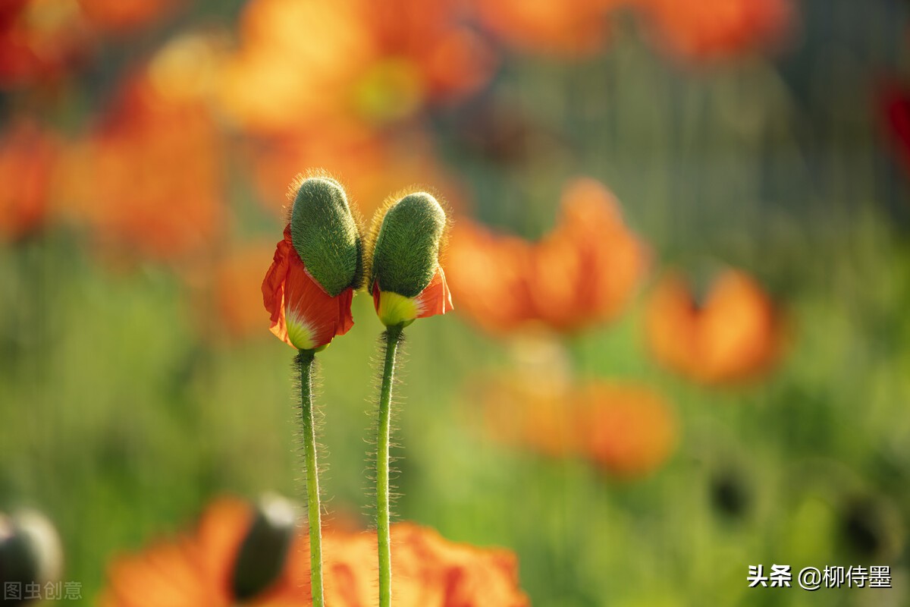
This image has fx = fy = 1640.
Query: How wide is the fuzzy flower bud at (315, 268) where the fingers would close on it (millimeters)?
Result: 17
Query: open gripper how much for the green flower bud at (327, 234) (millimeters)?
Result: 13
Query: What would a ruler say the green flower bud at (327, 234) is, lengthwise (millimeters)?
Result: 22
Query: Please estimate the real-world length of the fuzzy flower bud at (315, 268), taking its longest visible dimension. (in millimeters)
Result: 33
